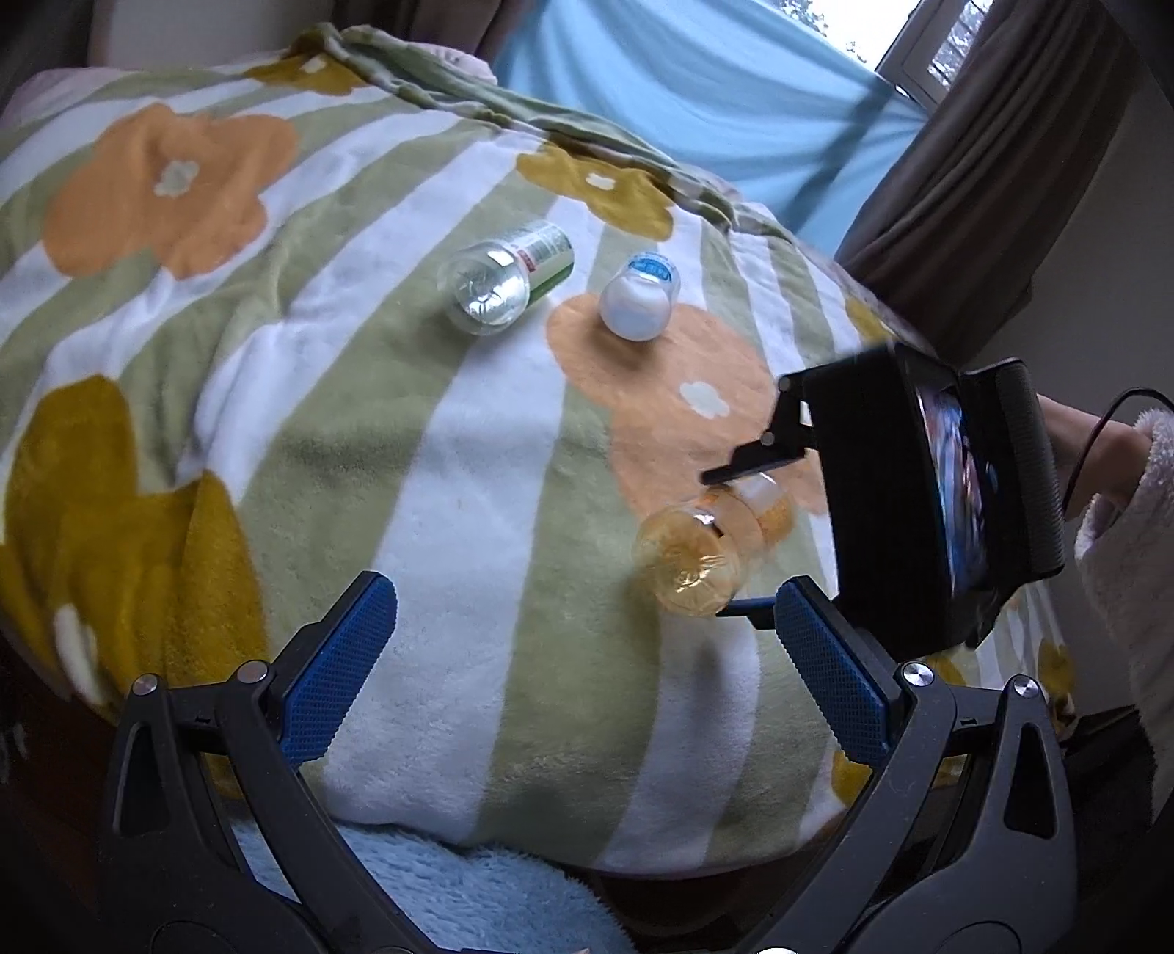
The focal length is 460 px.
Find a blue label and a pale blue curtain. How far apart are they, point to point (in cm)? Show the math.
Blue label: at (653, 267), depth: about 35.4 cm
Pale blue curtain: at (705, 96), depth: about 79.9 cm
Difference across the image: about 73.2 cm
Depth difference = 79.9 - 35.4 = 44.5 cm
Straight-line distance = sqrt(difference across the image^2 + depth difference^2) = sqrt(73.2^2 + 44.5^2) = 85.7 cm
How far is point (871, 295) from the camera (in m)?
0.947
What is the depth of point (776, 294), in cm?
56.8
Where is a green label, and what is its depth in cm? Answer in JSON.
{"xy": [547, 267], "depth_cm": 30.9}
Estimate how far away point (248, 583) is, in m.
0.143
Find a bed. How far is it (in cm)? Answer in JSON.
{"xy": [470, 456], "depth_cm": 23.3}
